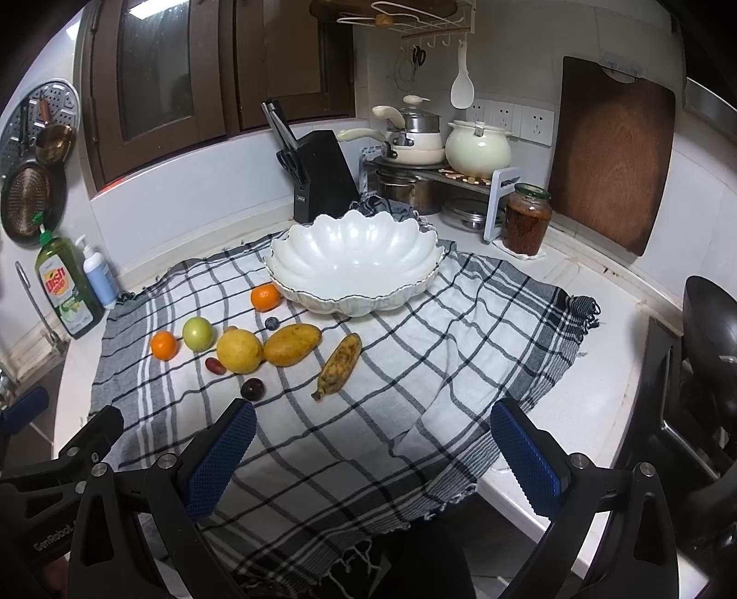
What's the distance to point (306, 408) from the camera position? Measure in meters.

0.296 meters

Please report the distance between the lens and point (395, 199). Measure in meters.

0.692 meters

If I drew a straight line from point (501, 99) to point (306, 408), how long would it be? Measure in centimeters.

78.6 centimeters

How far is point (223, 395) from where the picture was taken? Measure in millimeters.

306 millimeters

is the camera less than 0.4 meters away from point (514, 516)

yes

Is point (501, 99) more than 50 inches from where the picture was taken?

no

